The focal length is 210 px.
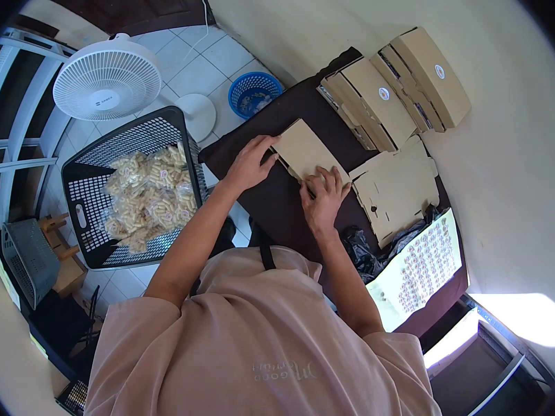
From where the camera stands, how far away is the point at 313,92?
482mm

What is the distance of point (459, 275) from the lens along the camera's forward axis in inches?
26.65

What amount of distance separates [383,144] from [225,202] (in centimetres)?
35.8

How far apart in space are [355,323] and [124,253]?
76.9cm

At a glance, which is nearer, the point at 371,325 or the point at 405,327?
the point at 371,325

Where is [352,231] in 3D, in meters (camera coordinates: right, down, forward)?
(0.206, 0.062, 0.564)

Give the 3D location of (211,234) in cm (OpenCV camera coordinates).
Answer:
(-12.2, 4.8, 37.9)

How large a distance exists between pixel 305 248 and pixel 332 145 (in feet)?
0.896

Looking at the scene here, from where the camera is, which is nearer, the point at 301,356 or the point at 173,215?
the point at 301,356

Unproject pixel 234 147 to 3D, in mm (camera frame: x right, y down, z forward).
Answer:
(-101, -144, 489)

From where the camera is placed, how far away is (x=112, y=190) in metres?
0.684

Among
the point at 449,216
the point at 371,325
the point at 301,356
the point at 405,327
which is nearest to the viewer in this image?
the point at 301,356

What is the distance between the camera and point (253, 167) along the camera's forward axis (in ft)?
1.403

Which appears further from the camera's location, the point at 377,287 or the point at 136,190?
the point at 136,190

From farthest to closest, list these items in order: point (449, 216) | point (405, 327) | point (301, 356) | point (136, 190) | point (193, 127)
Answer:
point (193, 127) → point (405, 327) → point (136, 190) → point (449, 216) → point (301, 356)

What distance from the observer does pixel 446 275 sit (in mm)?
632

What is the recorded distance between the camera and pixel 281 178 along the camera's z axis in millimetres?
544

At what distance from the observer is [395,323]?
25.63 inches

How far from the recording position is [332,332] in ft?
0.751

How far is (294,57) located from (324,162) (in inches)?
24.20

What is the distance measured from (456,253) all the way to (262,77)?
47.82 inches

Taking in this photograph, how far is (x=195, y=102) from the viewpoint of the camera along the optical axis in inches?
45.25

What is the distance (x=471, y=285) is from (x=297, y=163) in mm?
1078
